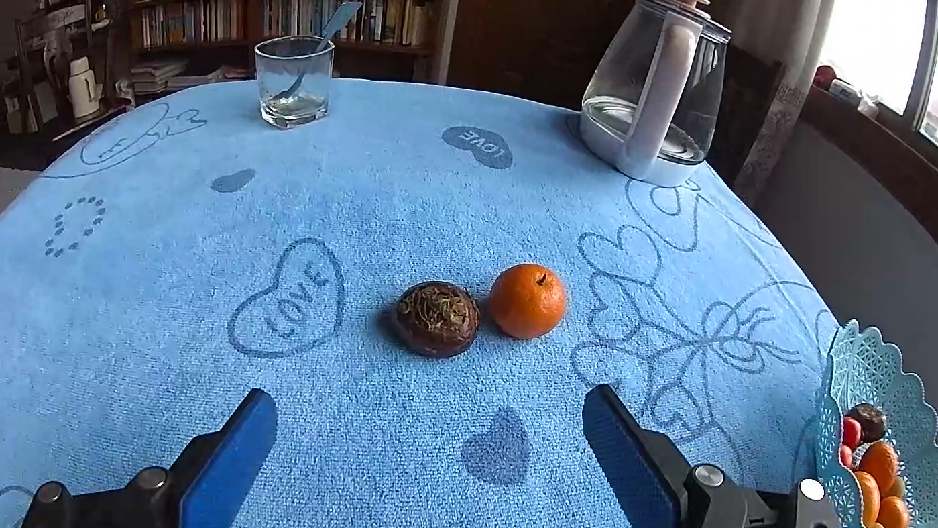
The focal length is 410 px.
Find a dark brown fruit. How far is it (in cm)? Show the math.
Position in the image: (435, 316)
Endpoints: (402, 294), (471, 343)
Apparent size = sqrt((471 - 402)**2 + (343 - 294)**2) = 85 px
Real size ~ 4.0 cm
Depth = focal length * real size / apparent size = 410 * 4.0 / 85 = 19.3 cm
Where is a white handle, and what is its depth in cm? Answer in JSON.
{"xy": [670, 68], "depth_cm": 25.7}
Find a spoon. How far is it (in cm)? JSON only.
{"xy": [346, 11], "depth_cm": 27.6}
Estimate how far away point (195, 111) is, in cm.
36.0
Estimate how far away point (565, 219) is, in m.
0.290
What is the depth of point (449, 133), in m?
0.375
